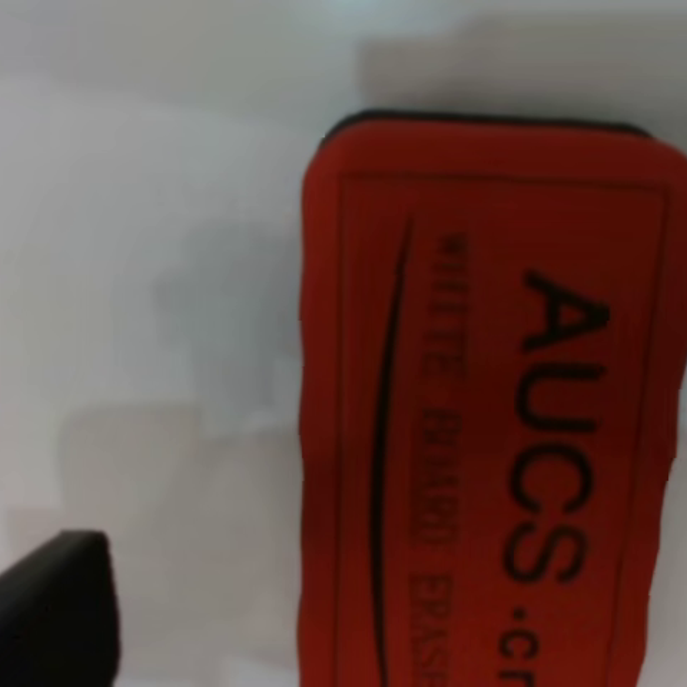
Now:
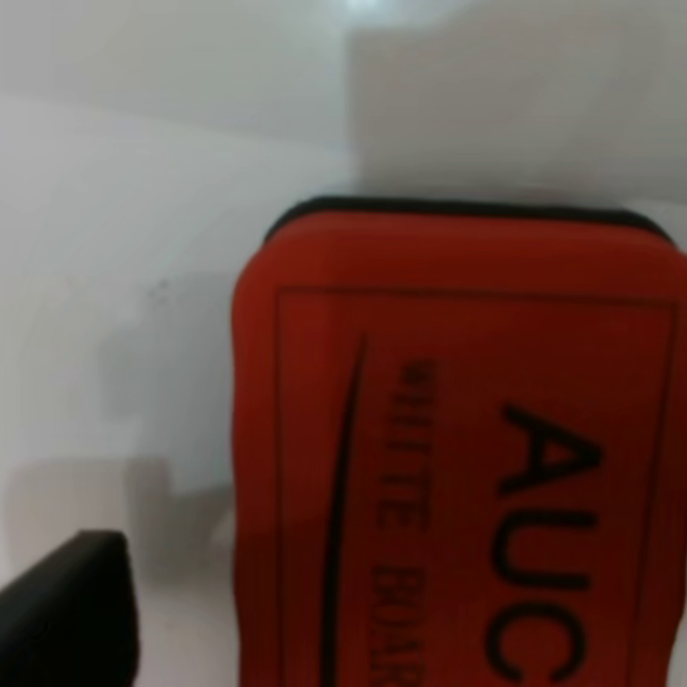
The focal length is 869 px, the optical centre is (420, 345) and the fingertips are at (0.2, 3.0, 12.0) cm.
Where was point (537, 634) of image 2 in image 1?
[553, 471]
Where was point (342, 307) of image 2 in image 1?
[393, 190]
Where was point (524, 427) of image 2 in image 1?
[542, 292]
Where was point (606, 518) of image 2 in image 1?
[611, 371]
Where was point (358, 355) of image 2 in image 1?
[406, 231]
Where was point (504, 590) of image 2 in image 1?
[526, 433]
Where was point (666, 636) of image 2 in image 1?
[661, 473]
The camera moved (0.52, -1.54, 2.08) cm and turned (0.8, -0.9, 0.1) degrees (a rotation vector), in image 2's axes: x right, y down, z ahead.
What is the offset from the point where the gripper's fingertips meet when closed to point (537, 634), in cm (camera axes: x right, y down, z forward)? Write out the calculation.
In image 1: (553, 471)
Lens distortion: small
With the camera's turn undone = (553, 471) rotated by (-0.8, 0.9, -0.1) degrees = (568, 484)
Parallax in y = 484 − 634 = -150 px
Pixels from centre = 484 − 345 = 139 px
Depth = (focal length × move down − pixels from centre × move ahead) / parallax = (869 × (-1.54) − 139 × 2.08) / (-150) = (-1338.26 − 289.12) / (-150) = -1627.38 / (-150) = 10.8 cm
Right of the camera = (x − centre x) × depth / focal length = (537 − 420) × 10.8 / 869 = 1.5 cm
Down from the camera = (y − centre y) × depth / focal length = (634 − 345) × 10.8 / 869 = 3.6 cm
From the fingertips = (right, down, depth) − fingertips = (1.5, 3.6, 10.8) − (0.2, 3.0, 12.0) = (1.3, 0.6, -1.2) cm
Between the fingers? yes
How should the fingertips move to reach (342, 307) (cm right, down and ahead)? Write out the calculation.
In image 1: (393, 190)
Lens distortion: small
With the camera's turn undone = (393, 190) rotated by (-0.8, 0.9, -0.1) degrees = (406, 203)
Parallax in y = 203 − 307 = -104 px
Pixels from centre = 203 − 345 = -142 px
Depth = (focal length × move down − pixels from centre × move ahead) / parallax = (869 × (-1.54) − (-142) × 2.08) / (-104) = (-1338.26 − (-295.36)) / (-104) = -1042.9 / (-104) = 10.0 cm
Right of the camera = (x − centre x) × depth / focal length = (342 − 420) × 10.0 / 869 = -0.9 cm
Down from the camera = (y − centre y) × depth / focal length = (307 − 345) × 10.0 / 869 = -0.4 cm
From the fingertips = (right, down, depth) − fingertips = (-0.9, -0.4, 10.0) − (0.2, 3.0, 12.0) = (-1.1, -3.4, -2.0) cm
Between the fingers? no
